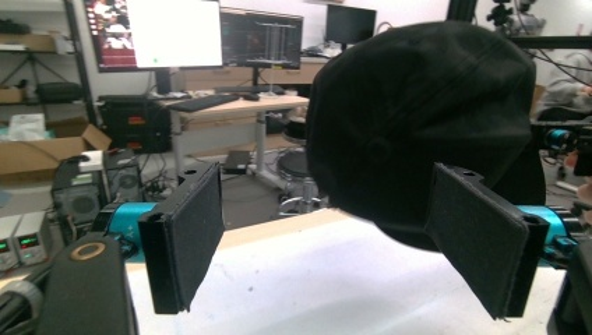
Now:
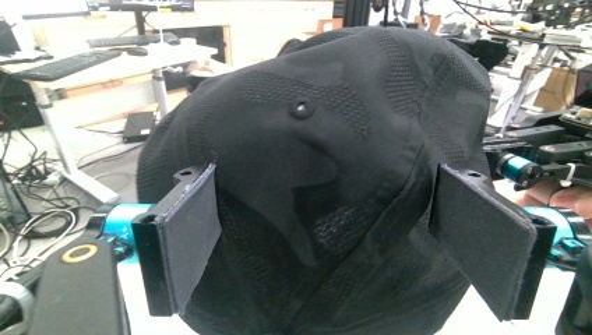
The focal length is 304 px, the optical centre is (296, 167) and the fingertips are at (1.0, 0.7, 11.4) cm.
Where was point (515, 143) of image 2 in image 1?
[562, 123]
